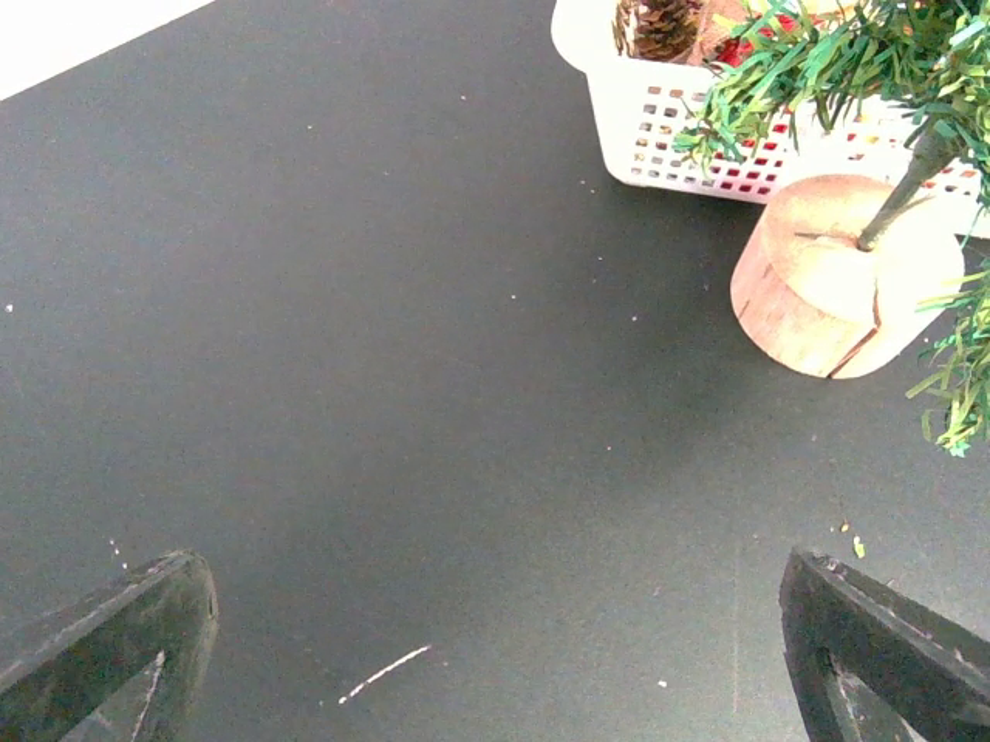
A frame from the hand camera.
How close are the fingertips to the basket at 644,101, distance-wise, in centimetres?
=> Distance is 28.2 cm.
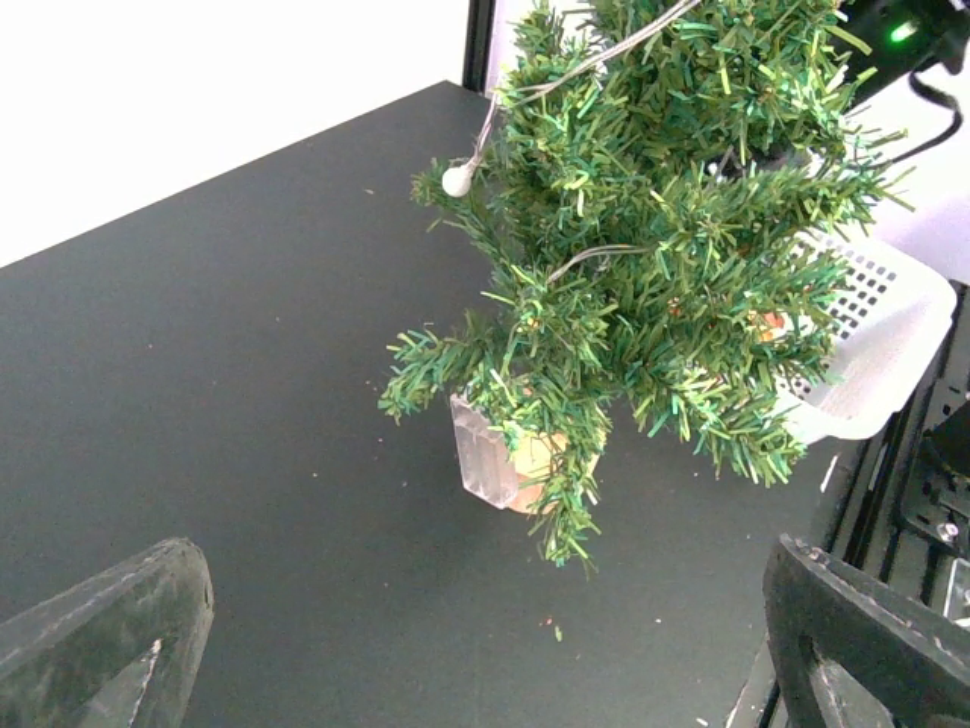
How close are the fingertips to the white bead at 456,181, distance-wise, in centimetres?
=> Distance is 25.6 cm.
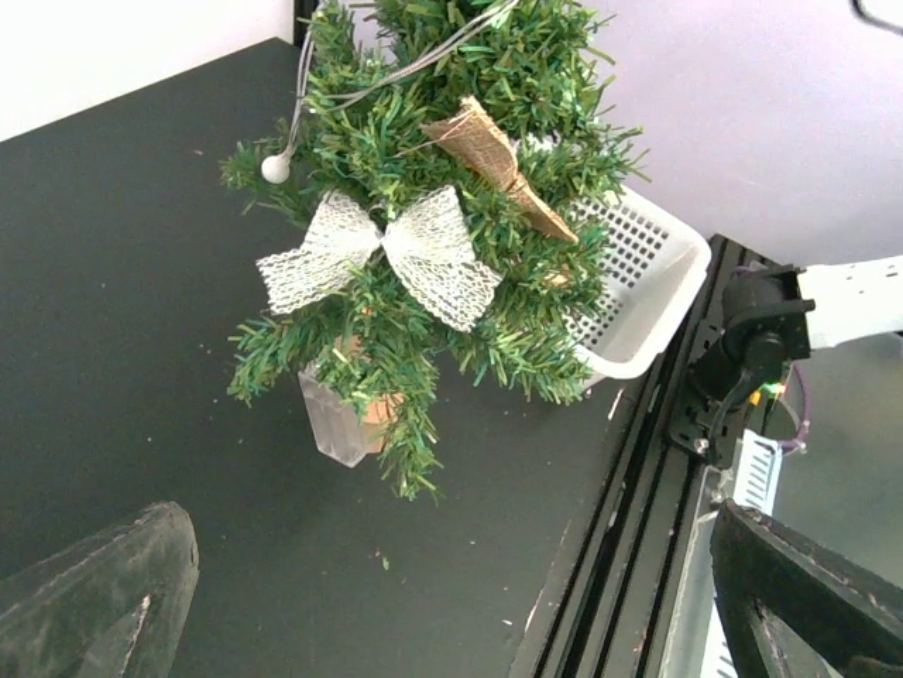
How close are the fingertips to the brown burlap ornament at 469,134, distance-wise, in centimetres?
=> Distance is 16.1 cm.
